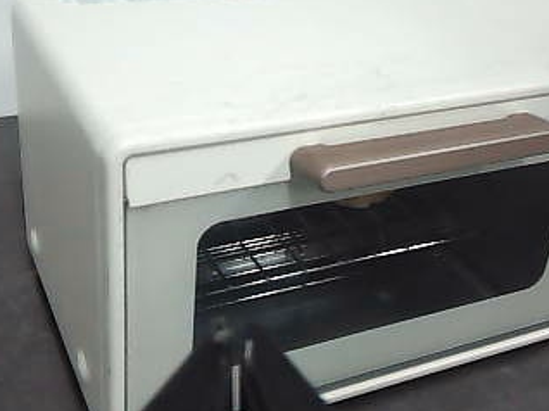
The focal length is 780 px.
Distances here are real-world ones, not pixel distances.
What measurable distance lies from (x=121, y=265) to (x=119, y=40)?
13.1 centimetres

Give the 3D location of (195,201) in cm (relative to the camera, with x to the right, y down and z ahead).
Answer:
(-3.3, -0.2, 33.0)

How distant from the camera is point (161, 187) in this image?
31.7 cm

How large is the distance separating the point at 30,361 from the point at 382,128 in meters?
0.27

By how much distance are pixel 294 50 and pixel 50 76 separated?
0.409 feet

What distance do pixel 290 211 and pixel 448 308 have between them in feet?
0.48

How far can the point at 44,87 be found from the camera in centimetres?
39.0

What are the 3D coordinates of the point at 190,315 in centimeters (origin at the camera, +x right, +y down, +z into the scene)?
(-3.9, 5.1, 36.4)

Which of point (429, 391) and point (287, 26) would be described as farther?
point (429, 391)

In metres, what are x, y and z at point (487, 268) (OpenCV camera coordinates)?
(0.124, 0.036, 0.468)

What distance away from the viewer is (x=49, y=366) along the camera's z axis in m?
0.48

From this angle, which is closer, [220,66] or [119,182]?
[119,182]

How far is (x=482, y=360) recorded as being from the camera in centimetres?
52.5

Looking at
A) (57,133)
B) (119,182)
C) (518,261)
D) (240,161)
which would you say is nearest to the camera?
(119,182)

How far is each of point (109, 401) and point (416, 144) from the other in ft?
0.60

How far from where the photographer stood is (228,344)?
0.12 m

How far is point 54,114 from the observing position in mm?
376

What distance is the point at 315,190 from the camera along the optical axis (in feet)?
1.16

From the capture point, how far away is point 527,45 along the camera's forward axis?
439 mm

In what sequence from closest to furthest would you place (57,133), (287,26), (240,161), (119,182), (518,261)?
(119,182), (240,161), (57,133), (287,26), (518,261)

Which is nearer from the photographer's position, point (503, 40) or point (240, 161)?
point (240, 161)

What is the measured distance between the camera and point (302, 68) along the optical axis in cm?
38.3

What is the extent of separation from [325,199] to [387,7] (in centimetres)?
18.2
